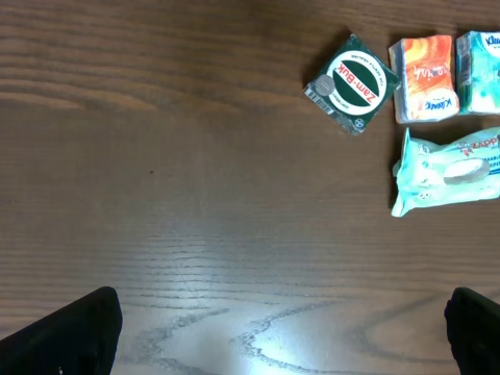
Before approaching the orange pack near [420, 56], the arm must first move 124 mm to the right and 45 mm up.
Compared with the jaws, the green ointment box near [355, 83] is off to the right.
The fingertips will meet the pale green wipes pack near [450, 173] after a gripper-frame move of 152 mm to the right, 49 mm down and 206 mm forward.
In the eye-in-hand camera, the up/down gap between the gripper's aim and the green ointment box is 24 mm up.
